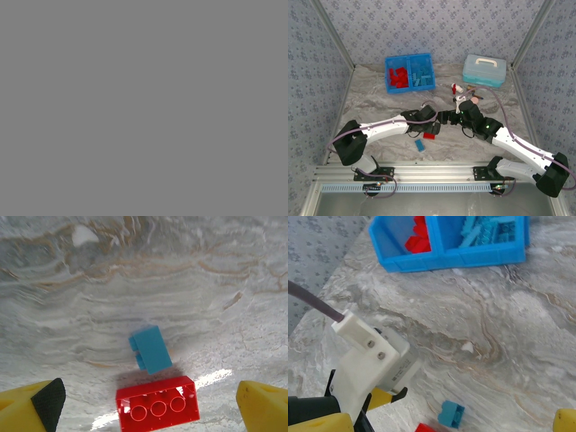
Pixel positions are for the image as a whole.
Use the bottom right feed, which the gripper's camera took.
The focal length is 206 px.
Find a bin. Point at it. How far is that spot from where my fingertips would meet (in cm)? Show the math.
Where the fingertips would meet: at (453, 420), depth ≈ 9.3 cm
Bin: at (455, 259), depth ≈ 38.3 cm
Ahead = object depth - fingertip depth = 38.3 - 9.3 = 29.0 cm
Right of the fingertips ≈ 0.8 cm
Down from the fingertips ≈ -19.1 cm
Straight-line distance = √(ahead² + right² + down²) = √(29.0² + 0.8² + (-19.1)²) = 34.7 cm
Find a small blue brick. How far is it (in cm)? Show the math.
Pixel: (451, 414)
Edge pixels: (446, 426), (455, 402)
Size in the image = √((455 - 446)² + (426 - 402)²) = 26 px
True size ≈ 3.2 cm
Distance = focal length · true size / size in the image = 206 · 3.2 / 26 = 25.4 cm
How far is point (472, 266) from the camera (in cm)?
39.0
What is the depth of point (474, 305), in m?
0.372
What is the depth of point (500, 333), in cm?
32.9
